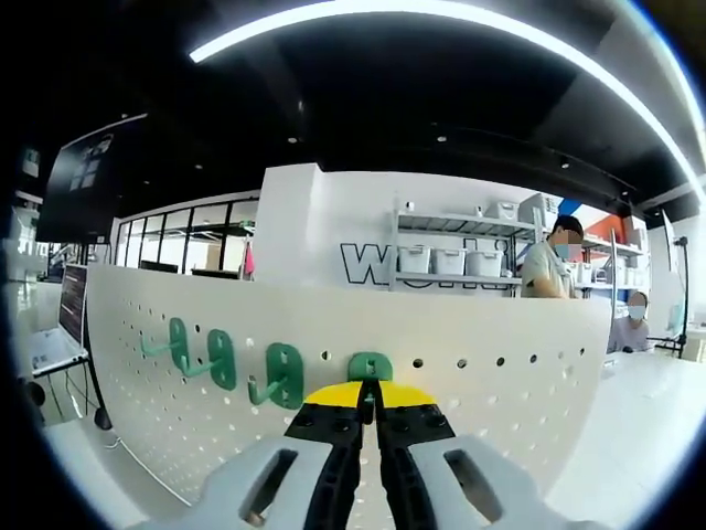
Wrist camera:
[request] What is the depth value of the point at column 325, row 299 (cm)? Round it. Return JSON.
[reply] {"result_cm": 13}
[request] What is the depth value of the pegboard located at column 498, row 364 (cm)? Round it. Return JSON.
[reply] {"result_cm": 11}
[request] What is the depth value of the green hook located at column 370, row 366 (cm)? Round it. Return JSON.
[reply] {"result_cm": 12}
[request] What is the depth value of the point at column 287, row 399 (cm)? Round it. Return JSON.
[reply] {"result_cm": 13}
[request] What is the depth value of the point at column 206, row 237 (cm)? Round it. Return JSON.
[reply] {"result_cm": 352}
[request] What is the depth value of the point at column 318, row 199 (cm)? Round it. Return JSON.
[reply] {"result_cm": 269}
